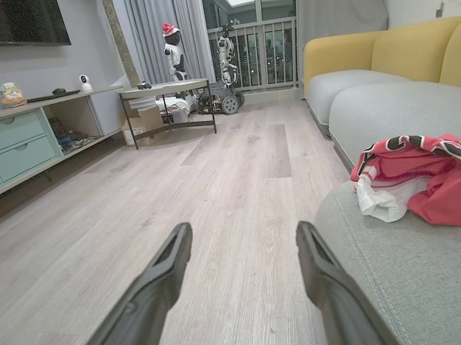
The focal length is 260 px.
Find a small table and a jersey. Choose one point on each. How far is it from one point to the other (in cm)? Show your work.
Small table: pixel (163, 89), depth: about 219.3 cm
Jersey: pixel (431, 175), depth: about 36.2 cm
Difference across the image: about 122.8 cm
Depth difference = 219.3 - 36.2 = 183.1 cm
Total distance = sqrt(difference across the image^2 + depth difference^2) = sqrt(122.8^2 + 183.1^2) = 220.5 cm
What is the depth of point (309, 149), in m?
1.76
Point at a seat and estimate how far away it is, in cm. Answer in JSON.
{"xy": [457, 282], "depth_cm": 27.1}
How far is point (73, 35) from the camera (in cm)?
248.3
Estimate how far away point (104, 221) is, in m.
1.23
